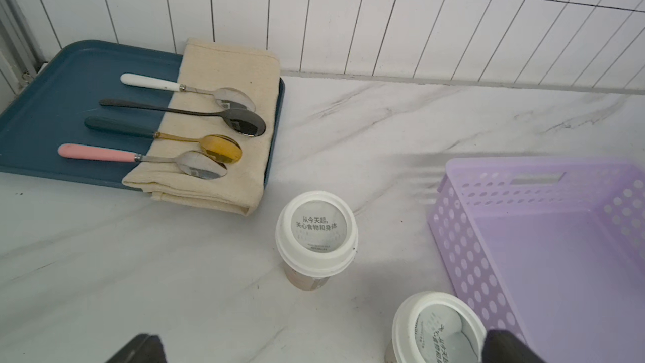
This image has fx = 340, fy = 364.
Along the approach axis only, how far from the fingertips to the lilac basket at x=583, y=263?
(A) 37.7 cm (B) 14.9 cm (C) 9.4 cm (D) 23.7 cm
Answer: (D)
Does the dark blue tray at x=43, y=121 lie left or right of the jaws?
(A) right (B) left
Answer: (B)
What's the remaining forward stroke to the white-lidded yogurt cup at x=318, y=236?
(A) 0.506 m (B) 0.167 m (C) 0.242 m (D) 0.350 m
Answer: (B)
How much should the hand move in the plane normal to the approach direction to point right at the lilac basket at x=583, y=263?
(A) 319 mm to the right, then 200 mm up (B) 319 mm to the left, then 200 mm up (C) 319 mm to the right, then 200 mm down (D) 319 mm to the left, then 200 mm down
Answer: (C)
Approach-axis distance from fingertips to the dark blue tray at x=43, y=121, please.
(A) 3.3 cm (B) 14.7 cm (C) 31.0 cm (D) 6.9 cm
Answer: (C)
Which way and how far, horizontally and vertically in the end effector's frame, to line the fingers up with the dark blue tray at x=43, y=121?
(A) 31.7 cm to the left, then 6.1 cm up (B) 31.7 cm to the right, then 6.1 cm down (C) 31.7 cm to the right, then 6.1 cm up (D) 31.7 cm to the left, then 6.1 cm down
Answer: (D)
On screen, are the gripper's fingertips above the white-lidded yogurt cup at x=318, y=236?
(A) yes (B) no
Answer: (B)
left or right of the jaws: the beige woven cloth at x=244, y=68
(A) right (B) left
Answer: (B)
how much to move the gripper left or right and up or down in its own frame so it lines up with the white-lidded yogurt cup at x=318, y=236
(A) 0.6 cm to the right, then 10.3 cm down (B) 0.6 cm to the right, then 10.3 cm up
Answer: (A)
